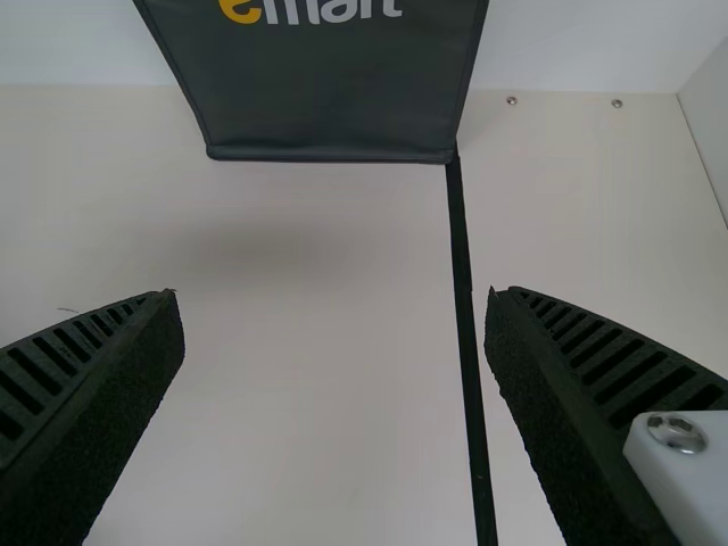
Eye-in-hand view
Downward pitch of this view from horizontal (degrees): 65
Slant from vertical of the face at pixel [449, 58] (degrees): 1
